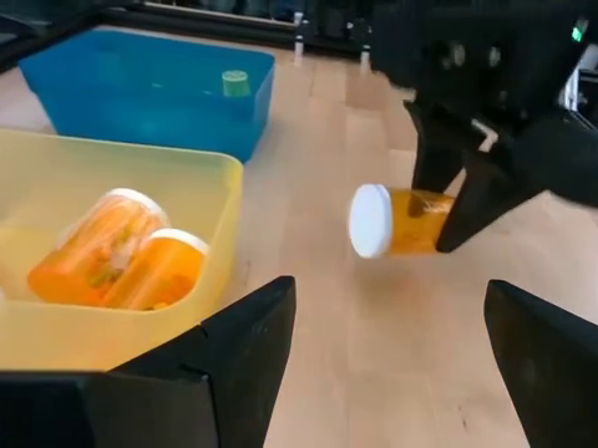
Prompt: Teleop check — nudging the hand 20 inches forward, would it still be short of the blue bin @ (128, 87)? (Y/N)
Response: N

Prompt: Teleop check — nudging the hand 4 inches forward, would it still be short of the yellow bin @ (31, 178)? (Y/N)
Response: Y

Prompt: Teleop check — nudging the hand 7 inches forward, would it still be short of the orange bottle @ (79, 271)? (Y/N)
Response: N

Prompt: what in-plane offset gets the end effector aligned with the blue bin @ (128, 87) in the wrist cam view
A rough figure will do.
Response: left by 8 inches, up by 2 inches

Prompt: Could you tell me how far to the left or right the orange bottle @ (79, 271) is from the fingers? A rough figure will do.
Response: left by 6 inches

